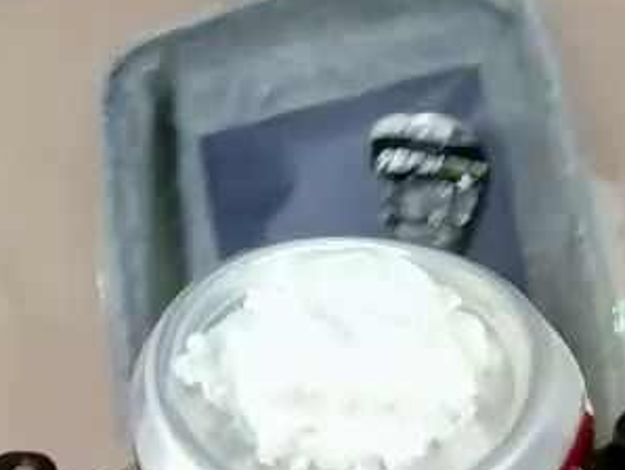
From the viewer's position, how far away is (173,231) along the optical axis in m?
0.41

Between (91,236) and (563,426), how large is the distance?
0.40 meters

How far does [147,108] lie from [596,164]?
9.54 inches

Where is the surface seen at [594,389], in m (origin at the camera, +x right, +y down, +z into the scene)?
(0.123, 0.067, 0.312)

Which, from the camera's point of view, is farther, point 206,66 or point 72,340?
point 72,340

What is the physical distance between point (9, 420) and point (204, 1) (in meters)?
0.30

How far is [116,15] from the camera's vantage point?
18.58 inches

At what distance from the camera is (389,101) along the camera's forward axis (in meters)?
0.41

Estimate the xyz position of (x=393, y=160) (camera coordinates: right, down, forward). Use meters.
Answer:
(0.039, -0.035, 0.361)

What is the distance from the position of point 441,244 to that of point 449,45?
107 mm

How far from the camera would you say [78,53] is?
47.6 cm

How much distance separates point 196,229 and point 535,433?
0.35 m

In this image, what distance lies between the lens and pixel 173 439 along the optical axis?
0.304ft

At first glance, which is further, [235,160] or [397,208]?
[235,160]

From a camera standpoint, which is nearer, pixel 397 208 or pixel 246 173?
pixel 397 208

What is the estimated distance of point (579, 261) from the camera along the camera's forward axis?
0.32m

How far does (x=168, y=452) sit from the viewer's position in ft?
0.30

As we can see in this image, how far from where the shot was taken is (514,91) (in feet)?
1.25

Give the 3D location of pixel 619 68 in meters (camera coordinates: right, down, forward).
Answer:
(0.170, -0.087, 0.387)

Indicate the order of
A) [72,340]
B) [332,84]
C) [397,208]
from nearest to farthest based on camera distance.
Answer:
[397,208] < [332,84] < [72,340]

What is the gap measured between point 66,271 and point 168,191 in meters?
0.10

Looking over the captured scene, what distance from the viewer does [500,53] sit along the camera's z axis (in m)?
0.38

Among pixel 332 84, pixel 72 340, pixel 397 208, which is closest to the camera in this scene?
pixel 397 208
